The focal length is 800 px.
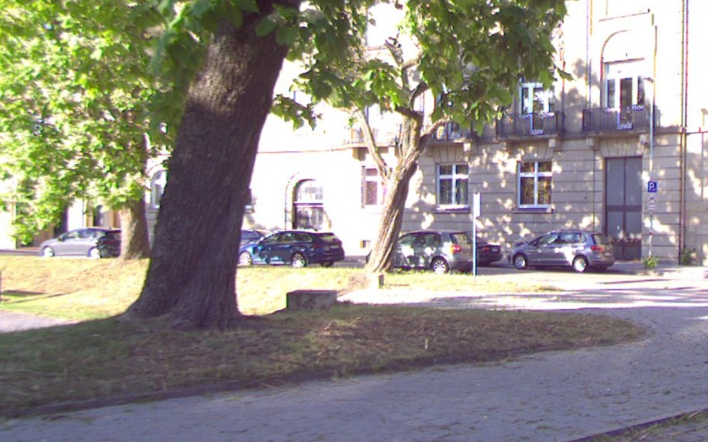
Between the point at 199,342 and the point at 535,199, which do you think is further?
the point at 535,199

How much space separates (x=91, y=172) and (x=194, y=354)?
17339 mm

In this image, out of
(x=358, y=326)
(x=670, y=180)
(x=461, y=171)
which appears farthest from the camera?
(x=461, y=171)

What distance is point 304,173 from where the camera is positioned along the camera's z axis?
4483cm

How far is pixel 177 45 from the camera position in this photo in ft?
30.3

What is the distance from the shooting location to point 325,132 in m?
44.2

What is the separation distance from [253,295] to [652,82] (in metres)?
18.2

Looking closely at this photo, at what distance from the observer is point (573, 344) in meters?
8.96

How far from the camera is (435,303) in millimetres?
11834

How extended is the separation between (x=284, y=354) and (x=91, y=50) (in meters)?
7.44

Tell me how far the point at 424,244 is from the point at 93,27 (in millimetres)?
14342

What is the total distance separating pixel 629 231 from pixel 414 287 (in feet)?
66.4

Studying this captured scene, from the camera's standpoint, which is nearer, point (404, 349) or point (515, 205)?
point (404, 349)

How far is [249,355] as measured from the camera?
7439mm

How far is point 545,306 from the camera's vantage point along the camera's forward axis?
12351 millimetres

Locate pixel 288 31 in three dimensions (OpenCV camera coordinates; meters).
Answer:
(-0.58, -1.71, 7.78)

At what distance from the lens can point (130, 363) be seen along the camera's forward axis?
711 centimetres

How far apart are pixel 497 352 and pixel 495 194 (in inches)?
1174

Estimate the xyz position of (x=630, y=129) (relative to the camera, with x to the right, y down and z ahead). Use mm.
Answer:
(11672, -3734, 32602)

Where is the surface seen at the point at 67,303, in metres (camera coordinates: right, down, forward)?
(-7.21, 2.08, 22.42)

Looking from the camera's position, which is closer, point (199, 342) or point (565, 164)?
point (199, 342)

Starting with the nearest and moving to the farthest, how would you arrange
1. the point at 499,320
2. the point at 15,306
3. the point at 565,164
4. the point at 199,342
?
the point at 199,342 < the point at 499,320 < the point at 15,306 < the point at 565,164

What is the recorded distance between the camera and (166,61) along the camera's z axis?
25.6 feet
